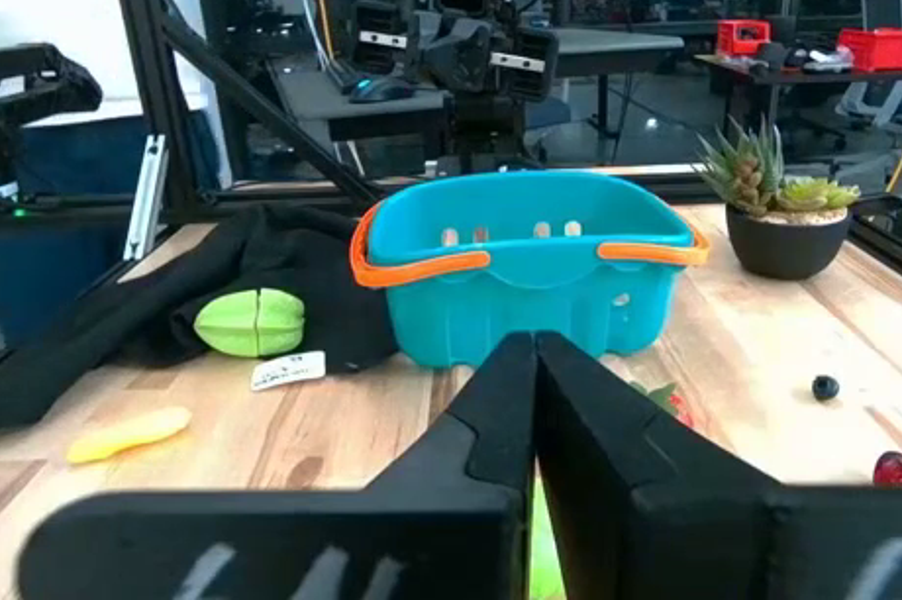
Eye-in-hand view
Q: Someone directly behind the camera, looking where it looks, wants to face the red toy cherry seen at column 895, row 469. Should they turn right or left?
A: right
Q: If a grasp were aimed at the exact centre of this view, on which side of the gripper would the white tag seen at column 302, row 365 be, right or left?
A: left
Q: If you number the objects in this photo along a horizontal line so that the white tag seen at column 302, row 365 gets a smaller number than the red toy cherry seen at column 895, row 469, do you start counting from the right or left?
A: left
